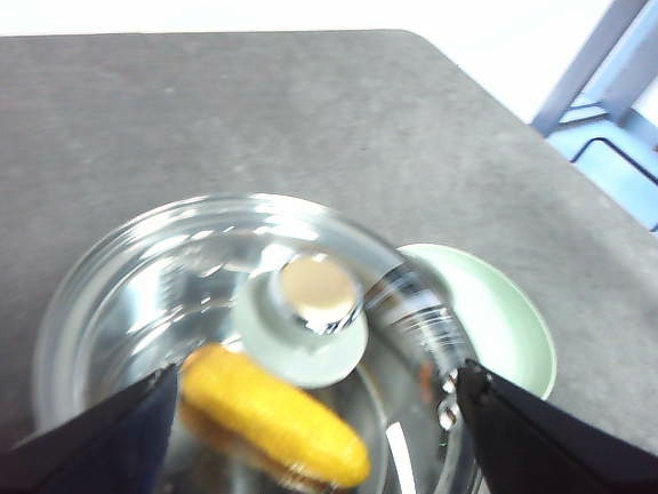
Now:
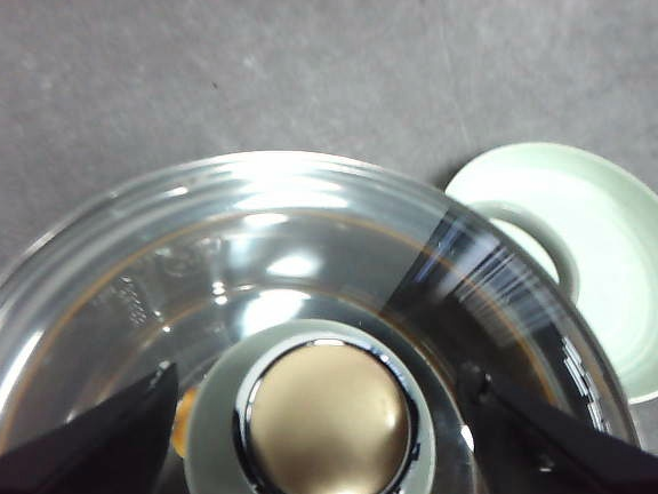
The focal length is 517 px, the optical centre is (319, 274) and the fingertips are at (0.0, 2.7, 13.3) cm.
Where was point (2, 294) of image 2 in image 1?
[98, 252]
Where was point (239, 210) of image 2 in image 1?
[253, 231]
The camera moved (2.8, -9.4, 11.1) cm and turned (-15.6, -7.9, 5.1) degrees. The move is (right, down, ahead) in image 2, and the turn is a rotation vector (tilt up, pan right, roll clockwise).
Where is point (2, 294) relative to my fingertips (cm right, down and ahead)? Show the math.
In image 1: (98, 252)
Lens distortion: small
Corrected for the turn = (98, 252) rotated by (15.6, 7.9, -5.1) degrees = (163, 127)
Parallax in y = 127 - 294 = -167 px
Pixels from centre = 127 - 274 = -147 px
Depth = (focal length * move down - pixels from centre * move ahead) / parallax = (517 * (-9.4) - (-147) * 11.1) / (-167) = (-4859.8 - (-1631.7)) / (-167) = -3228.1 / (-167) = 19.3 cm
Right of the camera = (x - centre x) * depth / focal length = (2 - 319) * 19.3 / 517 = -11.8 cm
Down from the camera = (y - centre y) * depth / focal length = (294 - 274) * 19.3 / 517 = 0.7 cm
Offset = (right, down, depth) - fingertips = (-11.8, 0.7, 19.3) - (0.0, 2.7, 13.3) = (-11.8, -2.0, 6.0) cm
Between the fingers? no
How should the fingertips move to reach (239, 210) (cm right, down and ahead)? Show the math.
In image 1: (253, 231)
Lens distortion: small
Corrected for the turn = (253, 231) rotated by (15.6, 7.9, -5.1) degrees = (313, 87)
Parallax in y = 87 - 210 = -123 px
Pixels from centre = 87 - 274 = -187 px
Depth = (focal length * move down - pixels from centre * move ahead) / parallax = (517 * (-9.4) - (-187) * 11.1) / (-123) = (-4859.8 - (-2075.7)) / (-123) = -2784.1 / (-123) = 22.6 cm
Right of the camera = (x - centre x) * depth / focal length = (239 - 319) * 22.6 / 517 = -3.5 cm
Down from the camera = (y - centre y) * depth / focal length = (210 - 274) * 22.6 / 517 = -2.8 cm
Offset = (right, down, depth) - fingertips = (-3.5, -2.8, 22.6) - (0.0, 2.7, 13.3) = (-3.5, -5.5, 9.3) cm
Between the fingers? no
